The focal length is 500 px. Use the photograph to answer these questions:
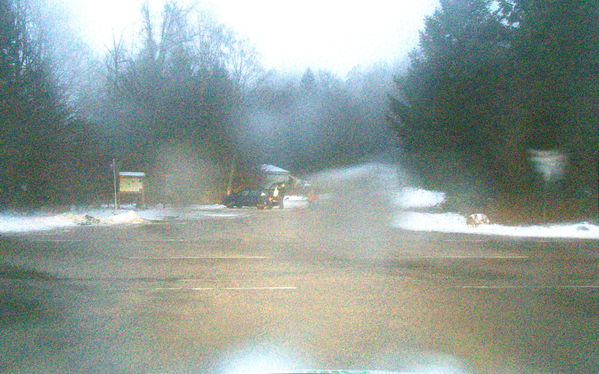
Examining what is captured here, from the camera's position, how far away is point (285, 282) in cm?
810

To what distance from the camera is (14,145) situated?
23.0 m

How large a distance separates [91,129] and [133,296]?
20.4 meters

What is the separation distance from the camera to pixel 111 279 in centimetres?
830

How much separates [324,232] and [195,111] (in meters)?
22.5

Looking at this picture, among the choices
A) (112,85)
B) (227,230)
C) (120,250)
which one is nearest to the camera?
(120,250)

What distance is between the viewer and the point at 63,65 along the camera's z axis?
83.7ft

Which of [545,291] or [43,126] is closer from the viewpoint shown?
[545,291]

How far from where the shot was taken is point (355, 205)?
42.4 m

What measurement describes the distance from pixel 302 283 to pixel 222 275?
4.92 feet

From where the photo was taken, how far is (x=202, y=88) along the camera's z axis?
33.9 metres

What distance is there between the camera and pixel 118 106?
29.0 meters

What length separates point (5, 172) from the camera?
23.2 meters

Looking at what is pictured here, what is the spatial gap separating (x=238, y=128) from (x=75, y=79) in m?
17.3

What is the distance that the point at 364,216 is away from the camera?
29.7 meters

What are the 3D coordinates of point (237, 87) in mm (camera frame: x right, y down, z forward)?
(-4834, -6718, 36662)

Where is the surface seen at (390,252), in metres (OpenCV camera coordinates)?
(2.03, 1.54, 11.84)

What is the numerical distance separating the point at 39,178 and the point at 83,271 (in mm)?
16982

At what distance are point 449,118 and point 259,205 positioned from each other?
14.5 m

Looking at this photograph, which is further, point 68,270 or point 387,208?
point 387,208

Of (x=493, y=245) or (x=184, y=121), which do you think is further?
(x=184, y=121)

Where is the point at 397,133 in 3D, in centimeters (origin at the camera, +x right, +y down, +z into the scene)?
(720, -371, 3880)

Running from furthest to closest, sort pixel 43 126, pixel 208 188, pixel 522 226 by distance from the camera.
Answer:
pixel 208 188, pixel 43 126, pixel 522 226
